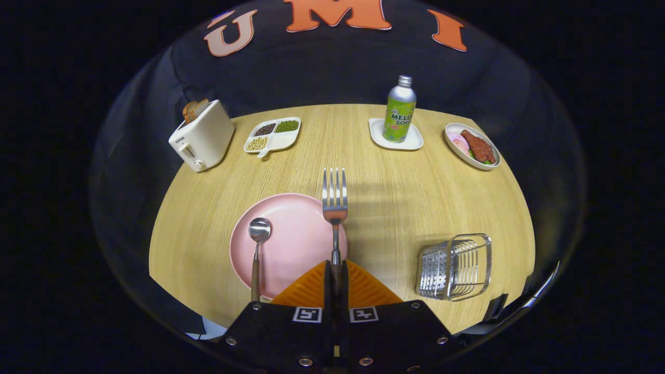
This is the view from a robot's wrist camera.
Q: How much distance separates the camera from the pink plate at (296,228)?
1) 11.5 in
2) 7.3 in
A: 1
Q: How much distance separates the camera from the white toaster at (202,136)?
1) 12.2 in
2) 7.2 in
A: 1
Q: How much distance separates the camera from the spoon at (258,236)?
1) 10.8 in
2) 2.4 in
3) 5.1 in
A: 1
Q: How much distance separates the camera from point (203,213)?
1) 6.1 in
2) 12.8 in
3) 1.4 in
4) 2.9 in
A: 2
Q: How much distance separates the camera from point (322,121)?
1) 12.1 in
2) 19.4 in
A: 2
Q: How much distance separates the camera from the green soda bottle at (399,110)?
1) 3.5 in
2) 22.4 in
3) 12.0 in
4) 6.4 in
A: 3
